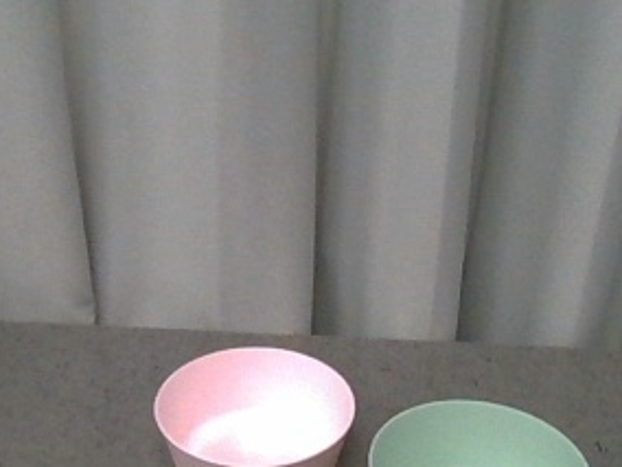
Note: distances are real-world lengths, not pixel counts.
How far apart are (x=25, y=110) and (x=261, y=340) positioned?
240 mm

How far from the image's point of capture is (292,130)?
1.988 feet

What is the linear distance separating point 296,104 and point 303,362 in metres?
0.17

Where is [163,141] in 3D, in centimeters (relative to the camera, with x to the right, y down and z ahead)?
(-10.3, -6.3, 61.0)

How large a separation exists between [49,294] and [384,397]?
10.69 inches

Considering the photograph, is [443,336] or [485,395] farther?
[443,336]

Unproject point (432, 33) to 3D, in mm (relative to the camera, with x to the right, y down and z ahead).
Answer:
(76, -125, 575)

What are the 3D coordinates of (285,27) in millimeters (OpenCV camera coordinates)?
(-17, -130, 574)

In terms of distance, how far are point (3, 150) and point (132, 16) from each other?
130 millimetres

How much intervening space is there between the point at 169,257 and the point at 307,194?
11.5cm

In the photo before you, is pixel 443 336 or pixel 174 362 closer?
pixel 174 362

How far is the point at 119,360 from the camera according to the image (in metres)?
0.63

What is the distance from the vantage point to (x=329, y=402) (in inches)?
21.33

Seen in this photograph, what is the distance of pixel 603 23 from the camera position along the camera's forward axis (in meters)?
0.59

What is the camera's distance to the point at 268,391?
57.0cm

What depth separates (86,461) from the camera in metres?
0.53

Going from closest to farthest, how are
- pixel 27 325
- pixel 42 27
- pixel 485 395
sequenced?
pixel 42 27 < pixel 485 395 < pixel 27 325

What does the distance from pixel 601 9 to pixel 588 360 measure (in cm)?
24.8

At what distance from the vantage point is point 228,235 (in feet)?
2.08

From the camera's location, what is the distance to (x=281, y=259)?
2.128 ft

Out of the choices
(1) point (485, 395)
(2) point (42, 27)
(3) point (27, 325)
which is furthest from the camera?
(3) point (27, 325)

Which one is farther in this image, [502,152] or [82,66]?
[502,152]

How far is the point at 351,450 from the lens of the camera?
546 millimetres
